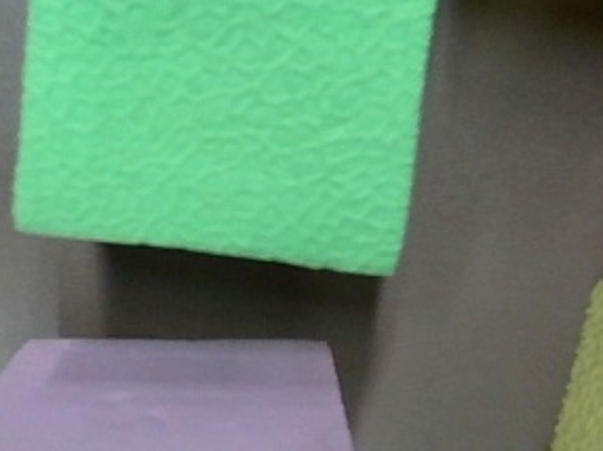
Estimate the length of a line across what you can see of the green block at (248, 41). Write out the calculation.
True span: about 5.9 cm
Edge pixels: (30, 15), (424, 63)
Span in the image = sqrt((424 - 30)^2 + (63 - 15)^2) = 397 px
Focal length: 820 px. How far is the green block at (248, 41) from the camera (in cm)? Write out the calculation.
Distance = focal length * true span / span in the image = 820 * 5.9 / 397 = 12.2 cm
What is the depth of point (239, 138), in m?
0.12
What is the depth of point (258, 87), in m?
0.12
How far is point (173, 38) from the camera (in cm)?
12.1
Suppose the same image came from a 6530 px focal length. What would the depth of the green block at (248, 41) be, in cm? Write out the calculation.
Distance = focal length * true span / span in the image = 6530 * 5.9 / 397 = 97.0 cm
